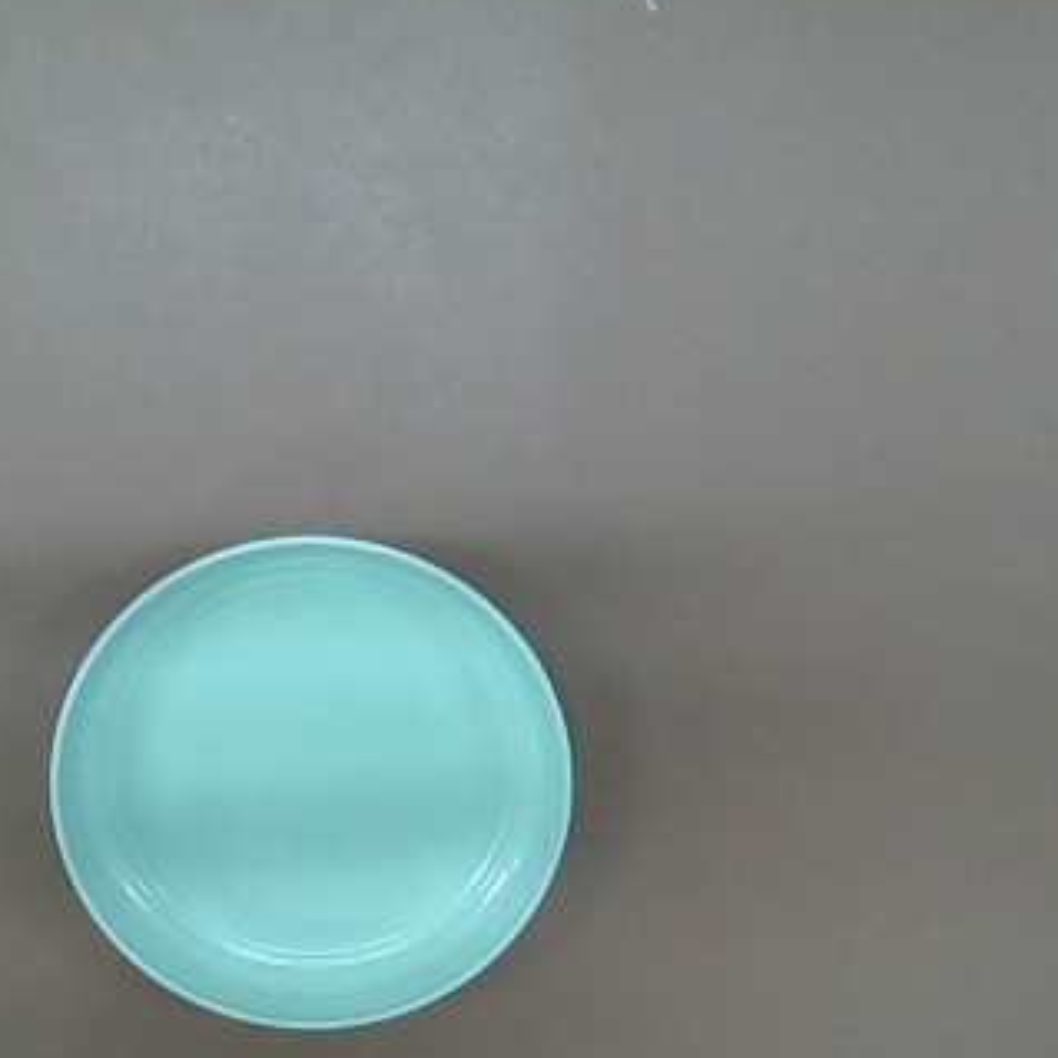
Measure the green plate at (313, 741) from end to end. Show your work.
Real span ≈ 19.7 cm
Opposite edges: (51, 782), (568, 782)
Span in the image = 568 - 51 = 517 px
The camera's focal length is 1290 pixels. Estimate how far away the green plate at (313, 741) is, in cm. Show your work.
Distance from the camera = focal length · real span / span in the image = 1290 · 19.7 / 517 = 49.2 cm
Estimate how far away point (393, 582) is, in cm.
48.0
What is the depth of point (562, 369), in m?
0.473
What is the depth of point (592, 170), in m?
0.454
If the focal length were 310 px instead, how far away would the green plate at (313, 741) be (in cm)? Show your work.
Distance from the camera = focal length · real span / span in the image = 310 · 19.7 / 517 = 11.8 cm
